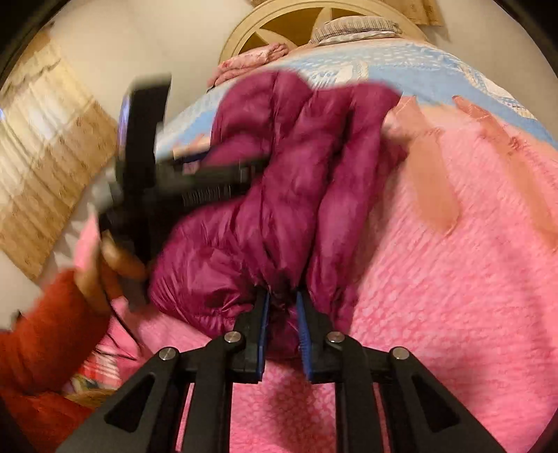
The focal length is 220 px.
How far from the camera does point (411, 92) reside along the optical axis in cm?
25.2

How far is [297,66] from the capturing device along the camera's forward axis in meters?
0.64

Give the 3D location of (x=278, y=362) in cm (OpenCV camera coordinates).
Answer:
(-0.2, 8.0, 12.3)

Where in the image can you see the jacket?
[289,167]

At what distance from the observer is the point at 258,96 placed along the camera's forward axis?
0.642ft

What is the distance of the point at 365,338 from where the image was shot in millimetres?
110

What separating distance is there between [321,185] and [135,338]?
0.26m

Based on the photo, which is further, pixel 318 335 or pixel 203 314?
pixel 203 314

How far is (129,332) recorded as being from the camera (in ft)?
0.64

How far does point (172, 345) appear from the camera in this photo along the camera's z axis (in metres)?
0.17

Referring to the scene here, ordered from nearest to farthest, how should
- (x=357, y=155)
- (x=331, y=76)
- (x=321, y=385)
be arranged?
1. (x=321, y=385)
2. (x=357, y=155)
3. (x=331, y=76)

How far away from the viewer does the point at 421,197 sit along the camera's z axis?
0.14 metres

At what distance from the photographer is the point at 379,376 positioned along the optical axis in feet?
0.20

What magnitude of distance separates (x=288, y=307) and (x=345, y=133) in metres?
0.15

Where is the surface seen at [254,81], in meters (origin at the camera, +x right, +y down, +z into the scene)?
(-0.030, -0.181, 0.196)

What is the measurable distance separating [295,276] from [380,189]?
0.353ft

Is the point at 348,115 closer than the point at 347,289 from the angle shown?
No

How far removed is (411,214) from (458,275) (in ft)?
0.19

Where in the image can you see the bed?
(453, 261)
